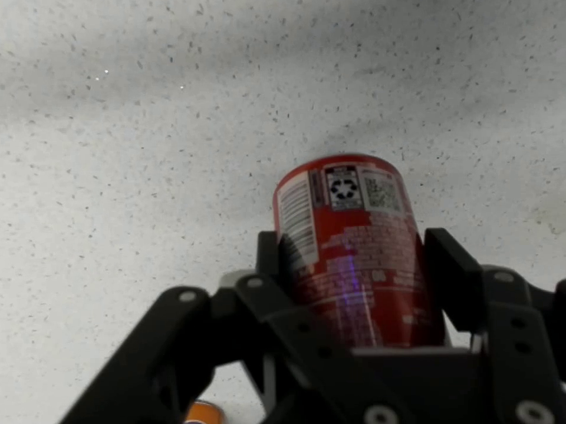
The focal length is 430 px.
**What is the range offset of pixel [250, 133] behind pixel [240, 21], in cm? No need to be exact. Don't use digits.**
Four centimetres

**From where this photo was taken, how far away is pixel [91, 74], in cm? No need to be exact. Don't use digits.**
Twenty-four centimetres

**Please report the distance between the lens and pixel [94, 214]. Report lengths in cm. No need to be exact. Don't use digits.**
Twenty-eight centimetres

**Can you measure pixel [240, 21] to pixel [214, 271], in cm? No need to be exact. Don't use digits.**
Eighteen centimetres

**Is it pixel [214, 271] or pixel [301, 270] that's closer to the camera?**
Pixel [301, 270]

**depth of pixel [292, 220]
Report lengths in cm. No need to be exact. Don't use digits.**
Sixteen centimetres

